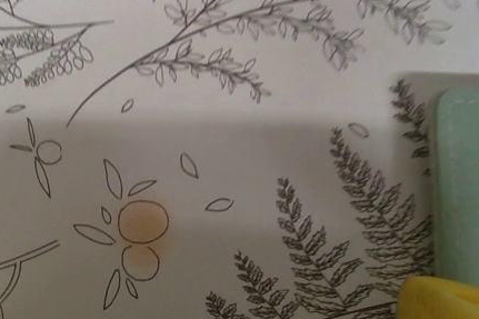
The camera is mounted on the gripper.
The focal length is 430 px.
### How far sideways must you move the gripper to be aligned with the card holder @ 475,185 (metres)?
0.069 metres right.

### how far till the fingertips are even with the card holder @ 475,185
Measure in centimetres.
Roughly 1.9 centimetres.

